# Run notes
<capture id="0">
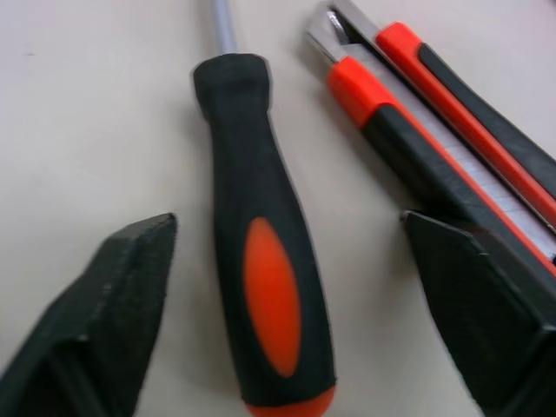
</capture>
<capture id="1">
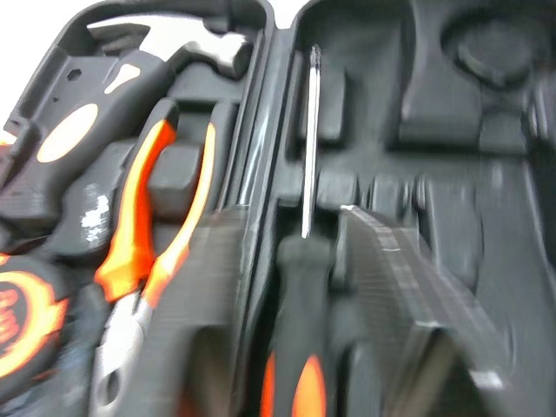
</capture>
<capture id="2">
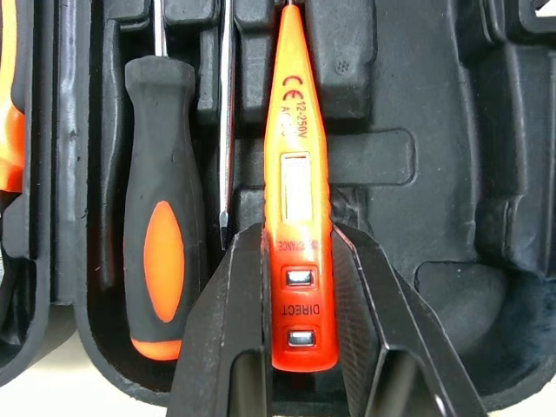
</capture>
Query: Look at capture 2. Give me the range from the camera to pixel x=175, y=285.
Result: ~9.4 cm
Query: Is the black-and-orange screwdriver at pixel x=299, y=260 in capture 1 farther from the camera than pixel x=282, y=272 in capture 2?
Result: Yes
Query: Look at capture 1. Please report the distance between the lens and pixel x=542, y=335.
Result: ~12.4 cm
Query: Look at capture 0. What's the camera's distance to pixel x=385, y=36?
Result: ~10.6 cm
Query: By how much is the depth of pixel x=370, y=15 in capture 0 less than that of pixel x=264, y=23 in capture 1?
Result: 7.8 cm
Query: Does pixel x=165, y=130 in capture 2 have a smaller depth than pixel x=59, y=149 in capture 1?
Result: Yes
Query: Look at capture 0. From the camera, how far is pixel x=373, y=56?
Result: ~10.8 cm
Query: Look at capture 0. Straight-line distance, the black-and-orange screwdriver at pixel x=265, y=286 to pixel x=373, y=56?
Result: ~8.0 cm
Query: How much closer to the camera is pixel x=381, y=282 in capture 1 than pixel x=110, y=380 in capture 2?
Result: 2.2 cm
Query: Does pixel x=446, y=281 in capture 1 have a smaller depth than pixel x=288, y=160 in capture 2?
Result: Yes
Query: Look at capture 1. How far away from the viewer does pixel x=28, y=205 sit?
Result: ~14.1 cm
